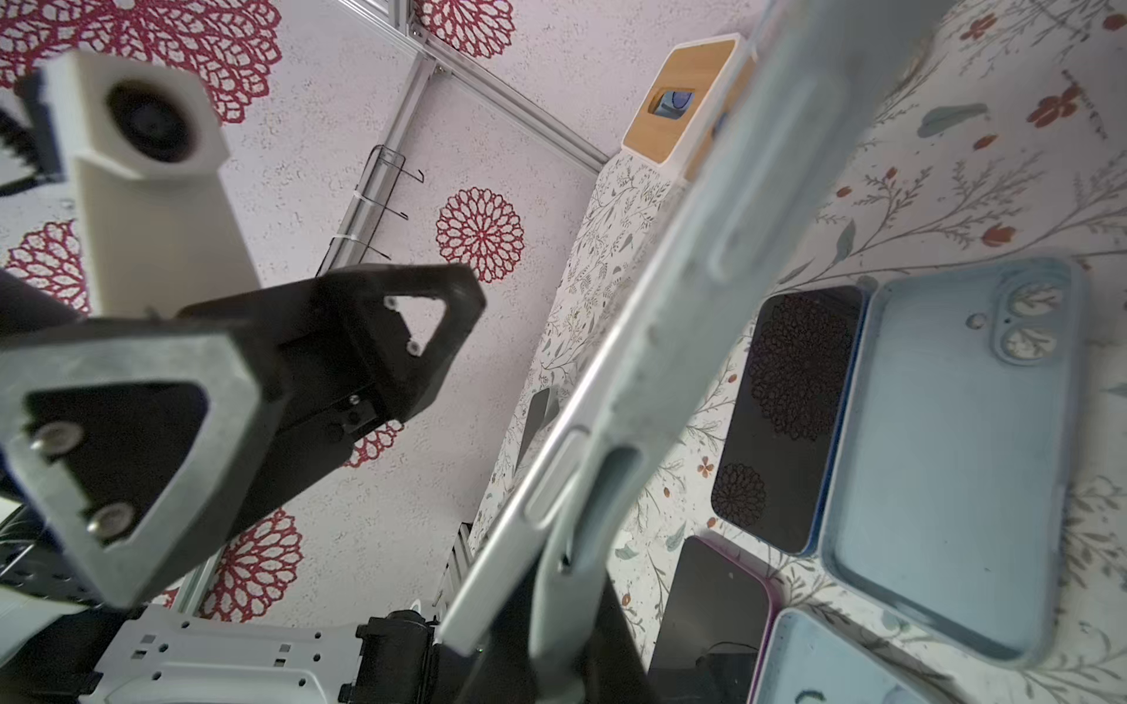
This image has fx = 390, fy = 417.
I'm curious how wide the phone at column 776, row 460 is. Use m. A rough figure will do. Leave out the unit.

0.07

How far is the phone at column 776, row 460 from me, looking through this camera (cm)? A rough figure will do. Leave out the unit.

24

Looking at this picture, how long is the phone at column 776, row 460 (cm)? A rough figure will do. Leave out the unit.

15

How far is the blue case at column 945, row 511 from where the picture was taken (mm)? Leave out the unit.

168

